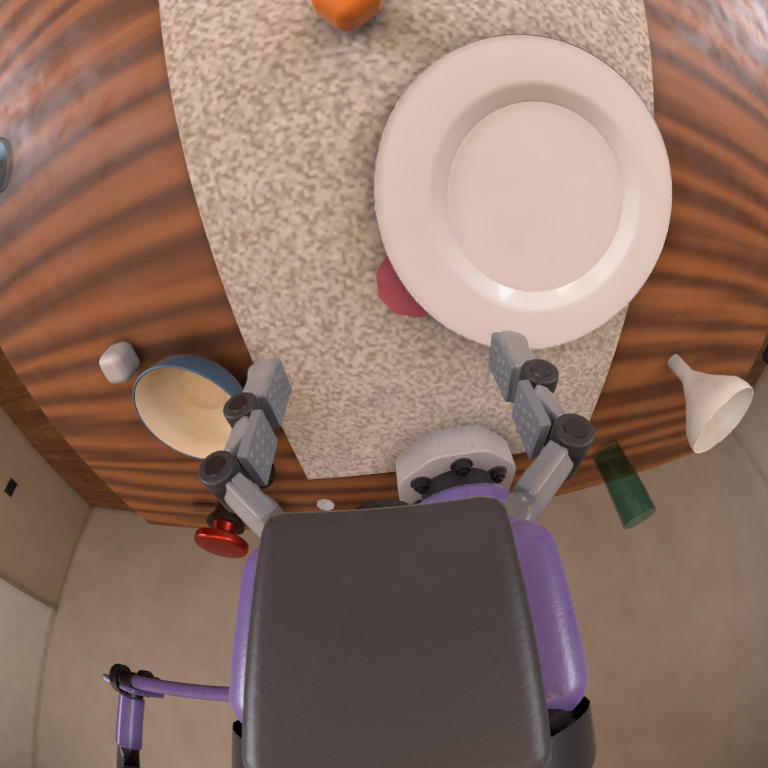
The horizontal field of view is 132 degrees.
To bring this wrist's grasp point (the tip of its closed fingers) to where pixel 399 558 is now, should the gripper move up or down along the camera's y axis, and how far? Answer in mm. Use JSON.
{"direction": "down", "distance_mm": 28}

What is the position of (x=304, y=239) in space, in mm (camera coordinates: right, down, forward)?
(-59, -108, 228)

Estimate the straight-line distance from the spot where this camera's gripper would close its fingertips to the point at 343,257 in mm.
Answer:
143

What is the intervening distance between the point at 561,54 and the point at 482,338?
0.240m

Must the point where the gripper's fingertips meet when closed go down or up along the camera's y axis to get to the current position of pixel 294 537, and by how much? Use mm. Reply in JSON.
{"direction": "down", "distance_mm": 28}

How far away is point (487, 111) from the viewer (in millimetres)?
164

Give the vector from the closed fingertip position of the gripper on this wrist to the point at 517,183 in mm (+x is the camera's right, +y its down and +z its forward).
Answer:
(96, -137, 69)

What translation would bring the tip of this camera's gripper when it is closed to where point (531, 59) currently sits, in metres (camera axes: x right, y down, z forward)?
(0.095, -0.203, -0.001)

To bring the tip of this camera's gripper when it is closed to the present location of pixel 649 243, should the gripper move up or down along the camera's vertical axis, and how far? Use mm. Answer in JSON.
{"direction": "up", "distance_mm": 115}

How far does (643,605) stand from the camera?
119.6cm

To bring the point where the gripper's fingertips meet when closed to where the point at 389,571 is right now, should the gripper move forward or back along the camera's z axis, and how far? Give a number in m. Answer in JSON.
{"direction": "back", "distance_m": 0.098}

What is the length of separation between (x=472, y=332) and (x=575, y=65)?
0.766 ft

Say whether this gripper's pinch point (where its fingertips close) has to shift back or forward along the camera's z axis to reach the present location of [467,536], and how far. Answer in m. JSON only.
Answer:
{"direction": "back", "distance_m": 0.096}

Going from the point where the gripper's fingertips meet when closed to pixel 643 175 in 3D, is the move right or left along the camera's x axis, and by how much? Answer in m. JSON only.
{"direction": "right", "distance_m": 0.209}

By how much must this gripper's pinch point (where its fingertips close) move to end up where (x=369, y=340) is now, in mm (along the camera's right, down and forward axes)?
(-14, -29, 159)

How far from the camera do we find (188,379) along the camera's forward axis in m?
0.306

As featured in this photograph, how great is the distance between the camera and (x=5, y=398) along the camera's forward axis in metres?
1.248

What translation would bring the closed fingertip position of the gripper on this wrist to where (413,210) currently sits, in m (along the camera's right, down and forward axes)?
(0.019, -0.108, 0.074)

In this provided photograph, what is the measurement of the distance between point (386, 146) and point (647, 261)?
0.805ft

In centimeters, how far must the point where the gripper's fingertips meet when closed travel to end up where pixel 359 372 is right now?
18.3
